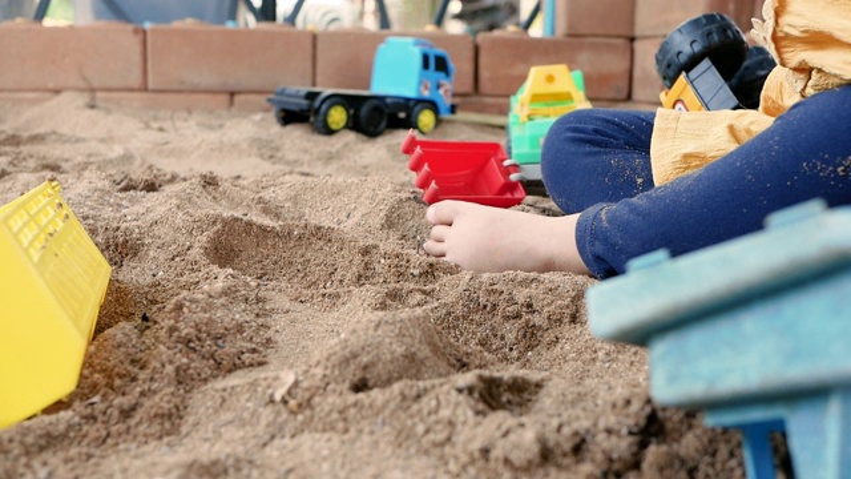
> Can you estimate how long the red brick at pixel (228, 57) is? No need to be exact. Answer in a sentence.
At full length, the red brick at pixel (228, 57) measures close to 0.2 m.
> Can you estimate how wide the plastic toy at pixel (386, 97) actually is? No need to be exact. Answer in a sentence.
A grasp on the plastic toy at pixel (386, 97) requires a jaw opening of about 0.1 m.
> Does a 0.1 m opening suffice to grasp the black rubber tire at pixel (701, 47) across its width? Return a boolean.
true
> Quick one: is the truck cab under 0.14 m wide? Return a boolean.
true
